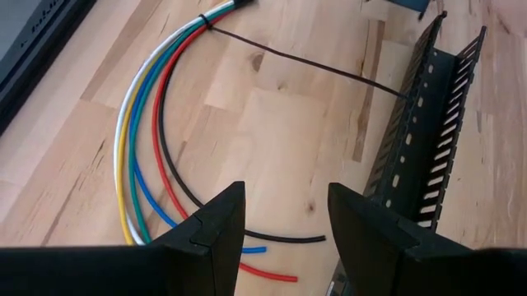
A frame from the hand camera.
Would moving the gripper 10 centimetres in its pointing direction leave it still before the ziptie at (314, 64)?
Yes.
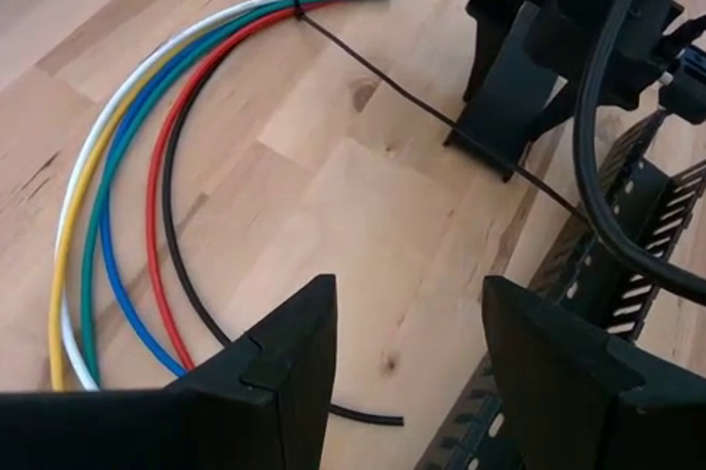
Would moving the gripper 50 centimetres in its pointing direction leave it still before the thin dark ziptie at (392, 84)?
No.
